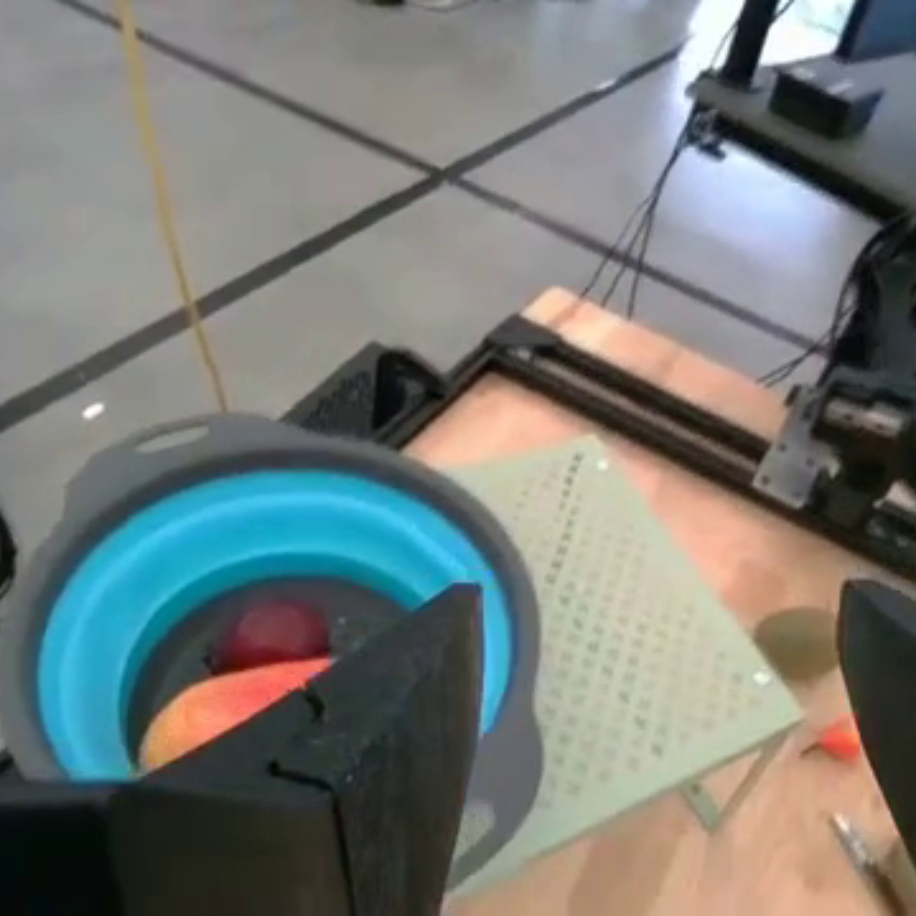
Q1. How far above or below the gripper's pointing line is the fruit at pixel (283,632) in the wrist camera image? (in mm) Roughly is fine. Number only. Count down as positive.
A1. 133

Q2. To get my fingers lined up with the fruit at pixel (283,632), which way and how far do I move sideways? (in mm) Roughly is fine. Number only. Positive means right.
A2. -140

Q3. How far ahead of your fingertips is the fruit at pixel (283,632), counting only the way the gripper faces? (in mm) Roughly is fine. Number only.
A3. 212

